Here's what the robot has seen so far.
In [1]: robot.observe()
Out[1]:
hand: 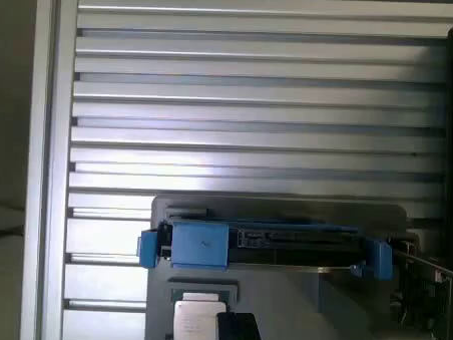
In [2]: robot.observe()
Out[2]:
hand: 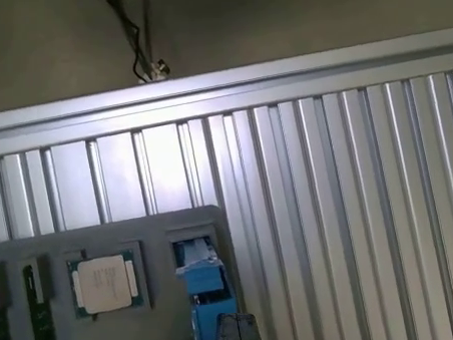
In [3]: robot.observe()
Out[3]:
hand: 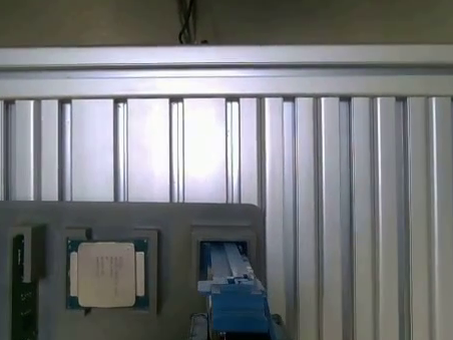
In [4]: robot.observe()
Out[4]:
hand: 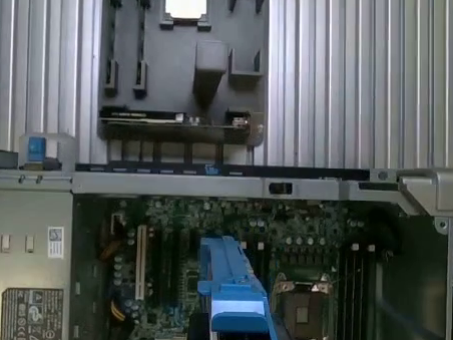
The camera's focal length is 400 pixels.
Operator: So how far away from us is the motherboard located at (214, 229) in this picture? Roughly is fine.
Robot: 19 in
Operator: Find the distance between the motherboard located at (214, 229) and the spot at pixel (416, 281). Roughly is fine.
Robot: 9 in
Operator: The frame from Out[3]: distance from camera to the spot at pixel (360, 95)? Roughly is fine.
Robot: 11 in
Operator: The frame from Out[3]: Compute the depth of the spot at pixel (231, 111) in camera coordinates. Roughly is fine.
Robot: 11 in
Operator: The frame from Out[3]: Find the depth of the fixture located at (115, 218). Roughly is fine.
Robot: 10 in
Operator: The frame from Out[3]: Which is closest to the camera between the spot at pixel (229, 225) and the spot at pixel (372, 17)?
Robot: The spot at pixel (229, 225)
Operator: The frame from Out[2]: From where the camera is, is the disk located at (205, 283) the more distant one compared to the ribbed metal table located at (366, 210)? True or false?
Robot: False
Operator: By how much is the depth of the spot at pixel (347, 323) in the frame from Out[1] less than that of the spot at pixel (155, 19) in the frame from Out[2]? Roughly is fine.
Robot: 37 in
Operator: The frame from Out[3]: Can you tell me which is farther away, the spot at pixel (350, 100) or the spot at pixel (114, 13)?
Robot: The spot at pixel (114, 13)
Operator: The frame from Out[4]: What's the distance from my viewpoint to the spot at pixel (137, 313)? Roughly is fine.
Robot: 18 in
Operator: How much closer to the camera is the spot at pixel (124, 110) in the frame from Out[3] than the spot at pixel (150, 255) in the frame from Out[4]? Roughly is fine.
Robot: 7 in
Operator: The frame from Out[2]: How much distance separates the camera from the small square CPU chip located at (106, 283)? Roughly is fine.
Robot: 12 in
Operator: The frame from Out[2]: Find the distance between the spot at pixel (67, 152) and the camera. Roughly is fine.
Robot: 13 in
